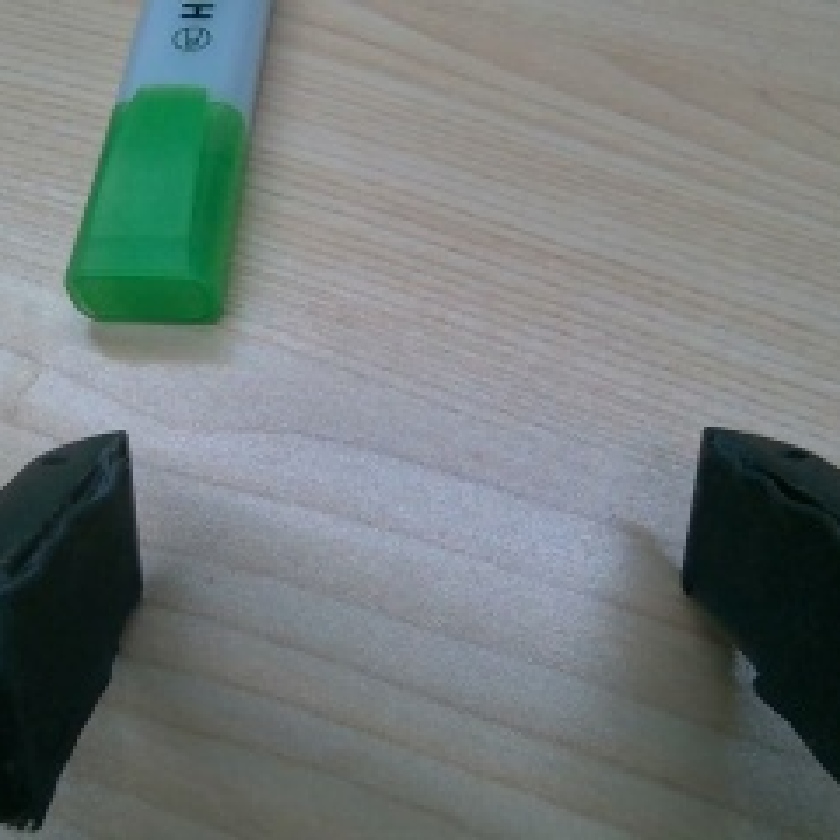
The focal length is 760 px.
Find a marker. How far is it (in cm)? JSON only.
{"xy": [169, 159], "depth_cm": 12.5}
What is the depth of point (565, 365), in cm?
12.5
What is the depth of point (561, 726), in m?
0.10
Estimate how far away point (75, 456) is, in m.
0.08
